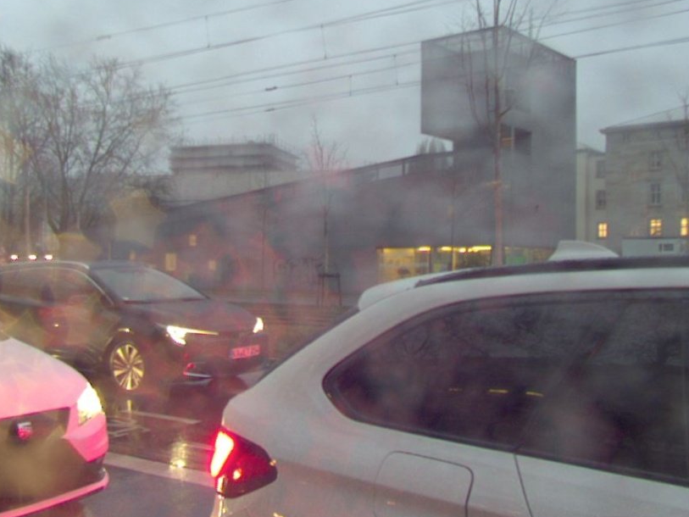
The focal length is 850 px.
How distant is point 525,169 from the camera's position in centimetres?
4554

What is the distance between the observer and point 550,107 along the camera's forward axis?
1888 inches

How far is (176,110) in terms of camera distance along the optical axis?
7650 cm

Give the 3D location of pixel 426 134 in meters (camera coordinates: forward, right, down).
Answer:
(45.78, 4.28, -6.45)

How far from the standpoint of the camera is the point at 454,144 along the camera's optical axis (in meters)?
48.8

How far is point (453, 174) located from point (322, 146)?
1972 cm

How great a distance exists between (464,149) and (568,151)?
6234 millimetres

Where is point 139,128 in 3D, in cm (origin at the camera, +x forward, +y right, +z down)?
(7459, -1851, -1144)

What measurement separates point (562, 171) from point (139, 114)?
142 ft

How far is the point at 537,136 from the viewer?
4679cm

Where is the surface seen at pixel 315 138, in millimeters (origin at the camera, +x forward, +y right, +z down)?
(25970, -922, -3581)

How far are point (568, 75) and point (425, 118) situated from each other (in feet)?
32.5

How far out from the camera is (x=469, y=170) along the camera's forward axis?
1748 inches

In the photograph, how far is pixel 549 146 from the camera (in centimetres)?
4803

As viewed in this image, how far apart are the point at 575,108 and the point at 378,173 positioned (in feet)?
40.7

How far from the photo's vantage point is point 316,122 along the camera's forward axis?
2612 centimetres

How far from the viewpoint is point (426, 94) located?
150ft

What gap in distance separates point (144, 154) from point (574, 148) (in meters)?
42.4
